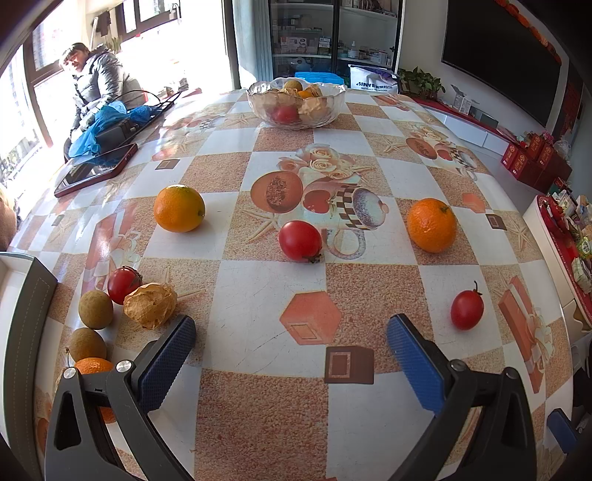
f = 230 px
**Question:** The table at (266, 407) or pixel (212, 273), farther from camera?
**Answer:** Pixel (212, 273)

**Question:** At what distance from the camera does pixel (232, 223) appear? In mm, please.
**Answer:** 154 mm

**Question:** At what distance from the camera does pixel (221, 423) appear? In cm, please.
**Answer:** 8.2 cm

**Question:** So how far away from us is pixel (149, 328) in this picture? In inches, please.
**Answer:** 3.9 in

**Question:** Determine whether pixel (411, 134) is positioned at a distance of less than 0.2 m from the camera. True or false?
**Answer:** False

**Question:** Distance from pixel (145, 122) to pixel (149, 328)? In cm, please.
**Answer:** 37.1 cm

